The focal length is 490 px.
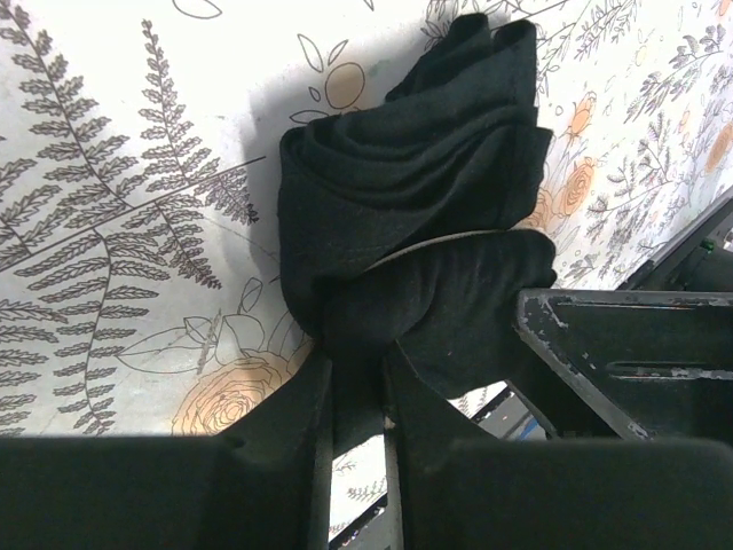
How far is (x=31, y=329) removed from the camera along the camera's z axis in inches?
3.91

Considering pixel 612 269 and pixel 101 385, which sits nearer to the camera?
pixel 101 385

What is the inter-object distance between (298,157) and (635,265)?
32.0 centimetres

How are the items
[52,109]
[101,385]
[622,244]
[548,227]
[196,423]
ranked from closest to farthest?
[52,109] → [101,385] → [196,423] → [548,227] → [622,244]

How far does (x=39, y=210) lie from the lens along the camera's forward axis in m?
0.091

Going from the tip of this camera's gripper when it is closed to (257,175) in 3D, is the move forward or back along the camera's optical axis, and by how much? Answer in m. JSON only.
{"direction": "back", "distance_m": 0.030}

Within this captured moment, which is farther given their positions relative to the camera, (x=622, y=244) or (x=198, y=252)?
(x=622, y=244)

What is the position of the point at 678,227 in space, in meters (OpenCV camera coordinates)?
(0.252, -0.038, 0.394)

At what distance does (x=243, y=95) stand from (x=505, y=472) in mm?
99

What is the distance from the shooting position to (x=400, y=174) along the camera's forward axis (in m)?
0.131

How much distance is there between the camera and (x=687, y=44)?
0.253 m

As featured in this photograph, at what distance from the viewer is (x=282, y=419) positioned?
83 mm

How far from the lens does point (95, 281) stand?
0.104 metres

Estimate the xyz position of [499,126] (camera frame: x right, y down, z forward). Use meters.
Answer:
(0.040, -0.044, 0.147)

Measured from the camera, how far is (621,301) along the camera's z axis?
0.487ft

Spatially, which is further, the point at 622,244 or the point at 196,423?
the point at 622,244

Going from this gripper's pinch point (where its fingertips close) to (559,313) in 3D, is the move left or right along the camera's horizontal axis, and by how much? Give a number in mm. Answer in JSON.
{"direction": "right", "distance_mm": 60}

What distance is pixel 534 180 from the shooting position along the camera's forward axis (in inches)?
6.32

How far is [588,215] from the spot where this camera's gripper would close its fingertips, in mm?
173

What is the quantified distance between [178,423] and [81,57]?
0.094m

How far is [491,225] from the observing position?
0.510 feet

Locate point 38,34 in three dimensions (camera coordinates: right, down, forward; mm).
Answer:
(-54, -39, 81)

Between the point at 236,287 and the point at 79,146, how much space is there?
0.166 feet

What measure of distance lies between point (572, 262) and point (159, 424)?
22.9cm

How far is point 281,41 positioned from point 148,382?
88mm

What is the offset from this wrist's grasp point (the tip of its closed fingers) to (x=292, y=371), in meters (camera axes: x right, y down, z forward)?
(-0.022, 0.011, 0.009)

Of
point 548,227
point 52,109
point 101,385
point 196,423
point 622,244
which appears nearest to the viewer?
point 52,109
